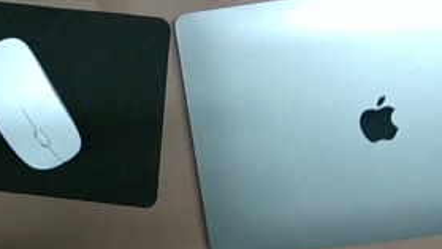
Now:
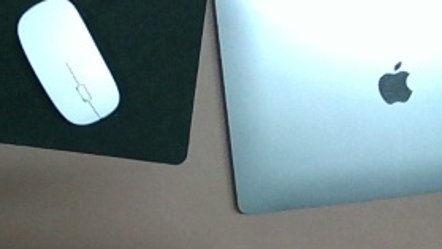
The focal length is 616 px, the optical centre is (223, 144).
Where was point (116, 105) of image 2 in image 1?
[78, 149]
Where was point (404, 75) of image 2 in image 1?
[389, 110]
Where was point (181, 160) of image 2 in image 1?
[150, 203]
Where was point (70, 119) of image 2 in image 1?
[31, 165]
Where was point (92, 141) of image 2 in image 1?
[57, 185]
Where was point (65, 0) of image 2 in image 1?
[19, 41]
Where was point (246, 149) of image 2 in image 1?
[217, 192]
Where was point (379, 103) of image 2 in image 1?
[361, 142]
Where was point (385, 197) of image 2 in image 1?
[371, 240]
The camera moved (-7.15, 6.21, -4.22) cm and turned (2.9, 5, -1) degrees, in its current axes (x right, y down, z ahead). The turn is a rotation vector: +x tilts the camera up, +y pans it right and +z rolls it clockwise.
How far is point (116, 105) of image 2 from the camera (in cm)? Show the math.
In image 1: (78, 149)
Lens distortion: small
Without the rotation = (78, 149) rotated by (-2.9, -5, 1) degrees = (19, 178)
Disparity in x = 19 - 116 = -97 px
Pixels from centre = 19 - 223 = -204 px
Depth = (focal length * move right - pixels from centre * move ahead) / disparity = (616 * (-7.15) - (-204) * (-4.22)) / (-97) = (-4404.4 - 860.88) / (-97) = -5265.28 / (-97) = 54.3 cm
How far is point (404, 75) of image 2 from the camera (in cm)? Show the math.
In image 1: (389, 110)
Lens distortion: small
Without the rotation = (389, 110) rotated by (-2.9, -5, 1) degrees = (333, 144)
Disparity in x = 333 - 404 = -71 px
Pixels from centre = 333 - 223 = 110 px
Depth = (focal length * move right - pixels from centre * move ahead) / disparity = (616 * (-7.15) - 110 * (-4.22)) / (-71) = (-4404.4 - (-464.2)) / (-71) = -3940.2 / (-71) = 55.5 cm
